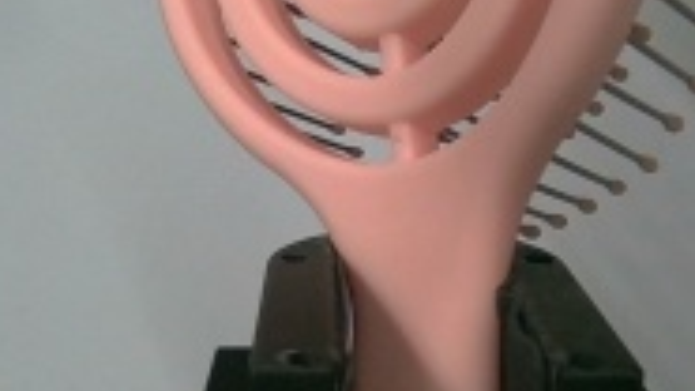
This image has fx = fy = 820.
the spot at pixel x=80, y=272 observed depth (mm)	246
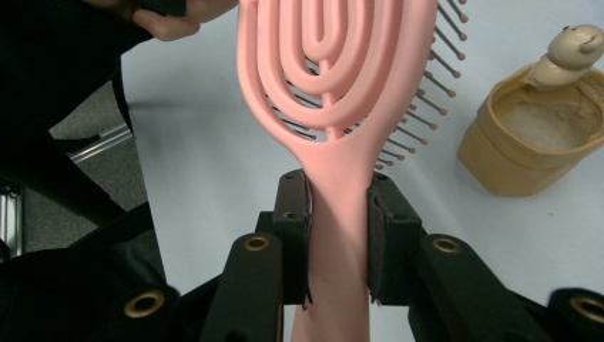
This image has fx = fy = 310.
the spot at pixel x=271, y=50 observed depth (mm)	87
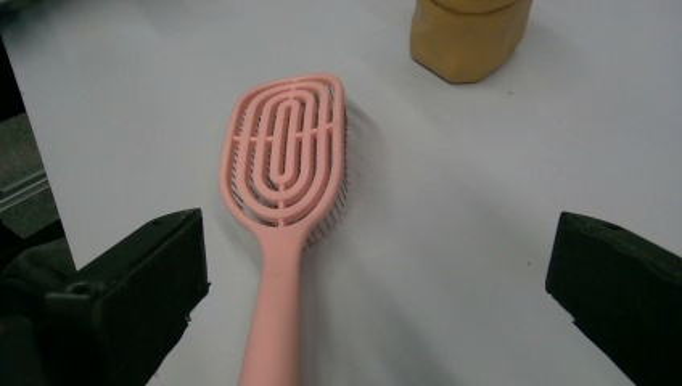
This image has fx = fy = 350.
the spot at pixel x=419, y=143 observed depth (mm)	234
